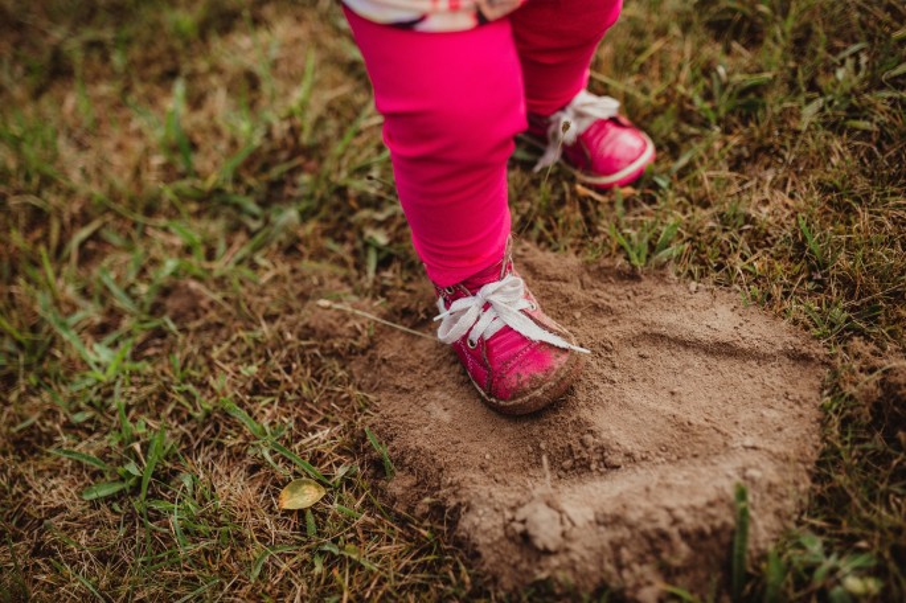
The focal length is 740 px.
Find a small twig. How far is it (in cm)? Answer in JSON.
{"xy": [370, 318], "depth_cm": 49.2}
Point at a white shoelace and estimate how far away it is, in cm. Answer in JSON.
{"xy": [494, 315], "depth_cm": 42.1}
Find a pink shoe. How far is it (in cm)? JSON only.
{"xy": [507, 340], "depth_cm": 42.0}
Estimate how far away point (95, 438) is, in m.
0.485
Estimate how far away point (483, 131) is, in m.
0.336
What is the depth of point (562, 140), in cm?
51.5
